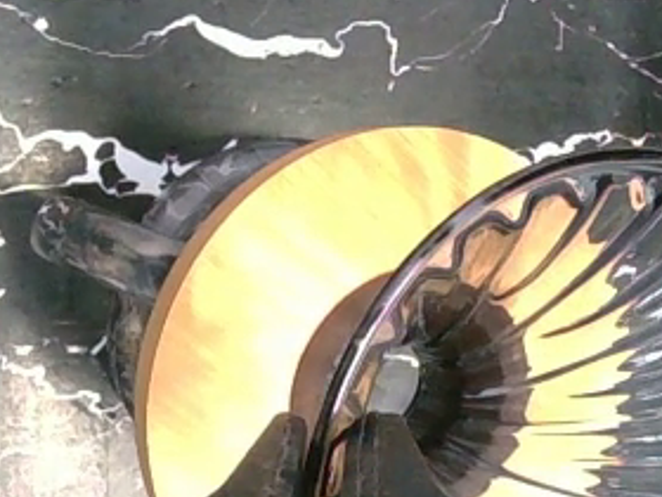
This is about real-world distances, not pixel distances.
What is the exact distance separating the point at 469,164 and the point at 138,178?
0.397 feet

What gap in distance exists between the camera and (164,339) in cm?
18.3

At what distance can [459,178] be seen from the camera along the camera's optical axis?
0.652ft

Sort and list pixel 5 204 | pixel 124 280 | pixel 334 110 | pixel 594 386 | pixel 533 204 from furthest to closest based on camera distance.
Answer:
pixel 334 110 → pixel 5 204 → pixel 124 280 → pixel 594 386 → pixel 533 204

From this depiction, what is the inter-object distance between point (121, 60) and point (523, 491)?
0.556 ft

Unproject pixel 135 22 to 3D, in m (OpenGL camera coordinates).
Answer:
(-0.056, 0.065, -0.278)

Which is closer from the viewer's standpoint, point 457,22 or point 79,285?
point 79,285

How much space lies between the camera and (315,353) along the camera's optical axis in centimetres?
19.6

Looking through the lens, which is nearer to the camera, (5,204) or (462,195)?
(462,195)

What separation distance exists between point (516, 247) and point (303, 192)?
0.161 feet

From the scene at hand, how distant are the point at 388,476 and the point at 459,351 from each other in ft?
0.261

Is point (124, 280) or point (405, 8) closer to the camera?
point (124, 280)

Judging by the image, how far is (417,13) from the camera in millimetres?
316

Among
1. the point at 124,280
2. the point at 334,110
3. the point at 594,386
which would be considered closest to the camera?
the point at 594,386

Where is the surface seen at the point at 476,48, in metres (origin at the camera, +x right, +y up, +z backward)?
(0.051, 0.069, -0.327)

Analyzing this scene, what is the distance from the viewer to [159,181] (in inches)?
11.22

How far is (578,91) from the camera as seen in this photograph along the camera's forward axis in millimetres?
348

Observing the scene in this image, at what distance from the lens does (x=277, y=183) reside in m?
0.195

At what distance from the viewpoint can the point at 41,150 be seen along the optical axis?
0.886ft

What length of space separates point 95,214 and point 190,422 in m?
0.082

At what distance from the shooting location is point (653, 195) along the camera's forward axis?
175 millimetres

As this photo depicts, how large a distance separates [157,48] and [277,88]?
0.128 feet

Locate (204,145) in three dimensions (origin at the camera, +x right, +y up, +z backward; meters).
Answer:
(-0.038, 0.031, -0.290)
